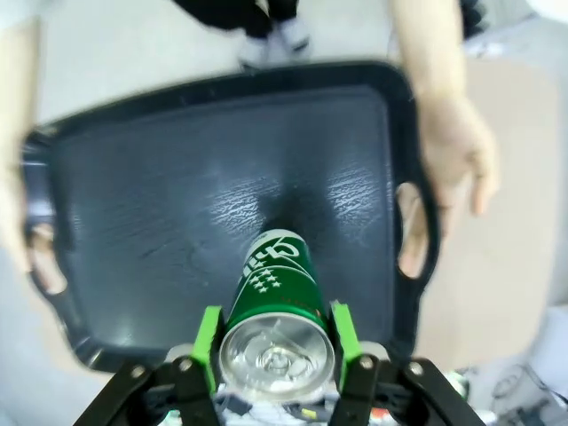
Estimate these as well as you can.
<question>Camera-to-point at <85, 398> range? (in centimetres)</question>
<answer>192</answer>
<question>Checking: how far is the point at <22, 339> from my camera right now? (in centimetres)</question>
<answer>182</answer>
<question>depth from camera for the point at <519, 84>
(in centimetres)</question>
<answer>41</answer>
